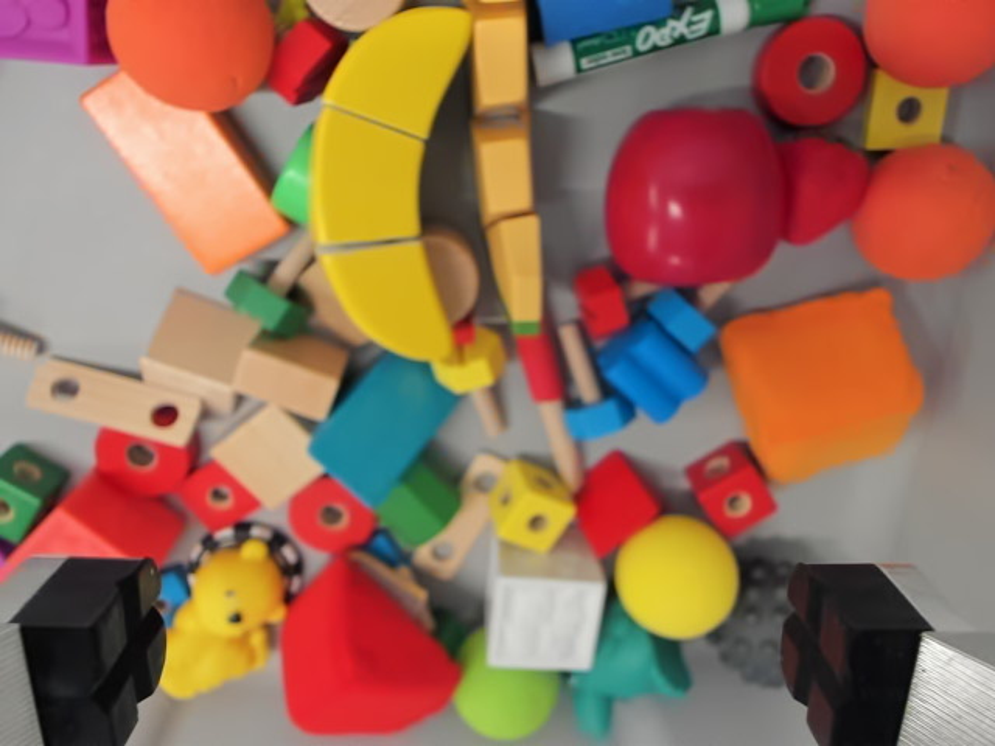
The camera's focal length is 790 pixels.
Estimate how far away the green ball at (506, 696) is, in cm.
42.8
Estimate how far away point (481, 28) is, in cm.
30.6
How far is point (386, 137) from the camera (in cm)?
30.2
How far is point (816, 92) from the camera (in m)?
0.35
